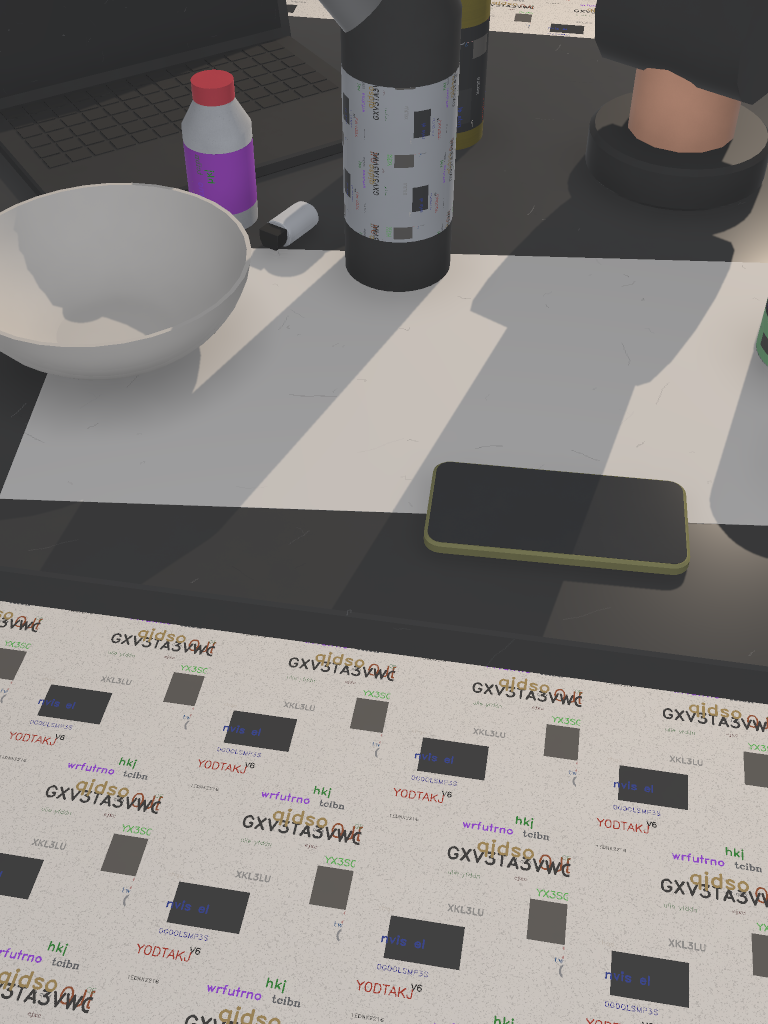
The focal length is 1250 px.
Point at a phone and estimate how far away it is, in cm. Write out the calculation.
Pixel: (558, 518)
Opposite edges: (428, 505), (687, 529)
Apparent size = √((687 - 428)² + (529 - 505)²) = 260 px
Actual size ≈ 14.5 cm
Depth = focal length · actual size / apparent size = 1250 · 14.5 / 260 = 69.7 cm
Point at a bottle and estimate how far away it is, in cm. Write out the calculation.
Pixel: (220, 146)
Opposite edges: (184, 152), (252, 147)
Apparent size = √((252 - 184)² + (152 - 147)²) = 68 px
Actual size ≈ 4.9 cm
Depth = focal length · actual size / apparent size = 1250 · 4.9 / 68 = 90.1 cm
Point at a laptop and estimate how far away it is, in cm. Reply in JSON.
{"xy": [135, 90], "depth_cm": 107.3}
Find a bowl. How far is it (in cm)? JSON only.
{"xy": [116, 278], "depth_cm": 87.2}
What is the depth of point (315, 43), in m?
1.171
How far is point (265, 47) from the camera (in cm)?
113.4
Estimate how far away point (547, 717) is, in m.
1.563
